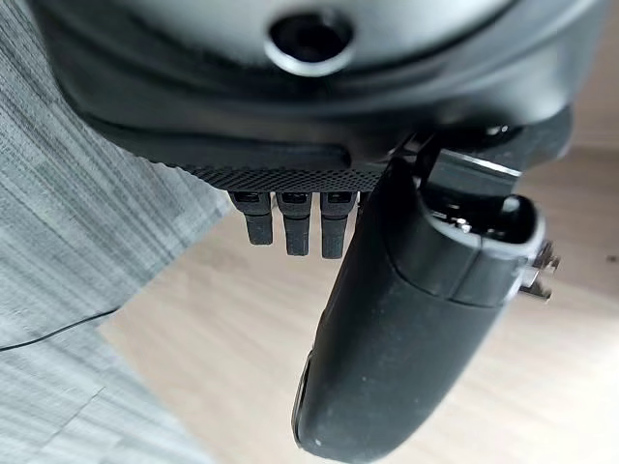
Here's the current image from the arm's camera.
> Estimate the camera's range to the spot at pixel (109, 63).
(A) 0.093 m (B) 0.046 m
B
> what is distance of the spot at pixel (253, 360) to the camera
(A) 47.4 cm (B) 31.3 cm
A
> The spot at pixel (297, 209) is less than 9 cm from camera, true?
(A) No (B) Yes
A
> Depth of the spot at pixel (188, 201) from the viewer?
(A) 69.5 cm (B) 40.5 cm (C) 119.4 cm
A
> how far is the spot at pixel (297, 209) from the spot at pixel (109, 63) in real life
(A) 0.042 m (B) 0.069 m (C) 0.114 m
C
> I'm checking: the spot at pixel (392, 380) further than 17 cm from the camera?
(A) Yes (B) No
B
